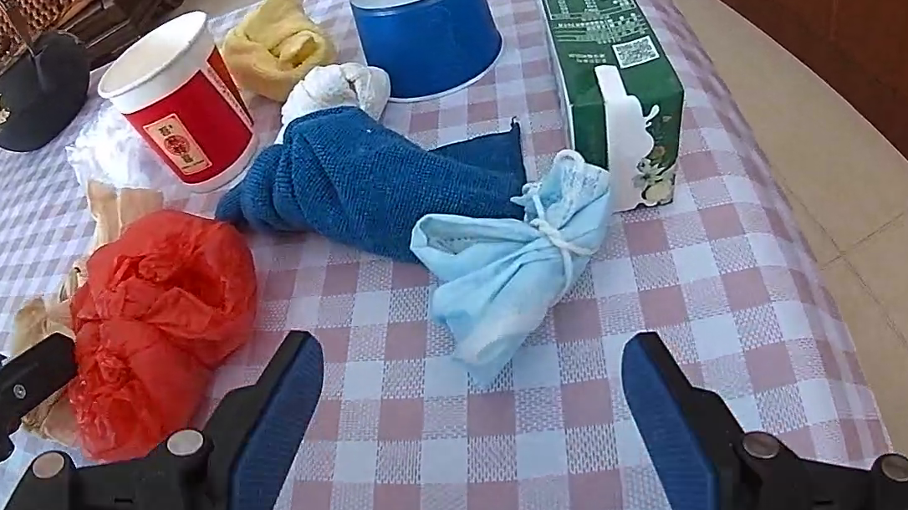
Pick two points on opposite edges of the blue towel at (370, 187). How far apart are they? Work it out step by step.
Actual size ≈ 4.9 cm
Edge pixels: (365, 249), (377, 122)
Apparent size = √((377 - 365)² + (249 - 122)²) = 128 px
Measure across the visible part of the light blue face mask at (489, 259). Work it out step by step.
Actual size ≈ 6.6 cm
Edge pixels: (438, 322), (577, 153)
Apparent size = √((577 - 438)² + (322 - 153)²) = 219 px
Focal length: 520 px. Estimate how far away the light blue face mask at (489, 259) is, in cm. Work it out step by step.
Distance from the camera = focal length × actual size / apparent size = 520 × 6.6 / 219 = 15.7 cm
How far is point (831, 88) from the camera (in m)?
0.824
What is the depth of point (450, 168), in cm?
18.2
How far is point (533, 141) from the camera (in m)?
0.222
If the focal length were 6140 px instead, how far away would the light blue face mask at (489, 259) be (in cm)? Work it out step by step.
Distance from the camera = focal length × actual size / apparent size = 6140 × 6.6 / 219 = 185.0 cm
